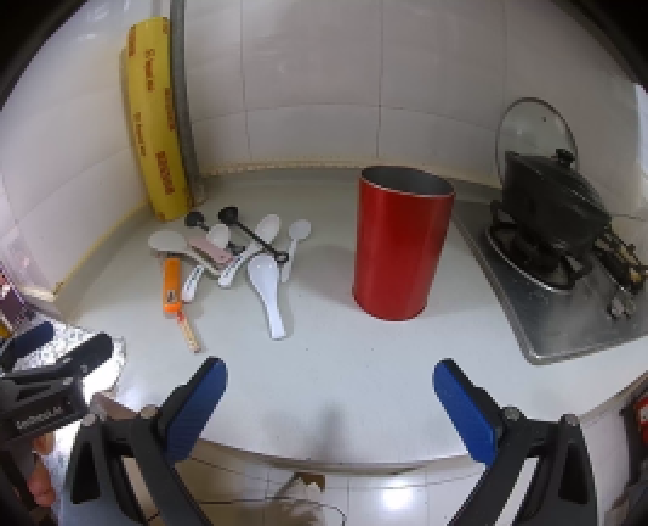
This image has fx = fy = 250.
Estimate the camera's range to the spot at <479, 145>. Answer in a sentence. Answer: It's about 44.0 centimetres away.
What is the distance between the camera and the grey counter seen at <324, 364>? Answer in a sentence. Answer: That's 21.8 centimetres.
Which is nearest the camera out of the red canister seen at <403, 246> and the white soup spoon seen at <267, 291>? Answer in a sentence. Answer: That's the red canister.
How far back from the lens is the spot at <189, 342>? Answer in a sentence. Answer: I'd estimate 22.6 centimetres.
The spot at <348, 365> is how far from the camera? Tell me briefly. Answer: 21.7 centimetres or so.
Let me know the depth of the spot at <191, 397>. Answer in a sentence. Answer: It's roughly 7.4 centimetres from the lens.
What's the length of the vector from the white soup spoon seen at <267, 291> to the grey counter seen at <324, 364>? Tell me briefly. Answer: Straight line: 10.9 centimetres.
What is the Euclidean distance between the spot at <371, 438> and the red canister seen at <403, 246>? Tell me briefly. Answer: 15.6 centimetres
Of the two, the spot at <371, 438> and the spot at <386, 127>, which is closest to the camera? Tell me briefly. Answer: the spot at <371, 438>
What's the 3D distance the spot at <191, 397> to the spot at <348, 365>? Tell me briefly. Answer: About 16.2 centimetres apart.
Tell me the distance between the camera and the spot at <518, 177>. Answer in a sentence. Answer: It's about 25.5 centimetres away.
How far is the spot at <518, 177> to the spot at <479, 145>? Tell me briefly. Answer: Somewhere around 26.9 centimetres.
